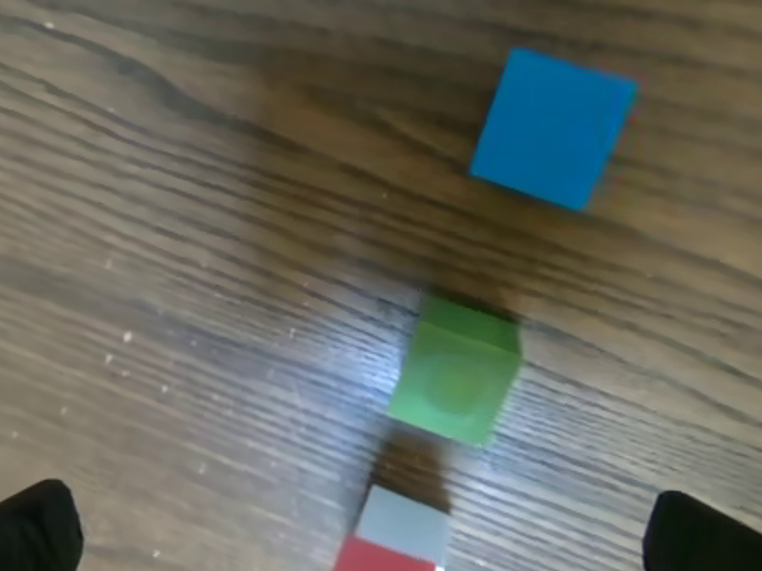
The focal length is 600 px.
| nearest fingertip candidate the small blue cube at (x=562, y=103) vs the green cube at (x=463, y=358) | green cube |
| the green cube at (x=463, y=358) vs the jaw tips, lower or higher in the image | higher |
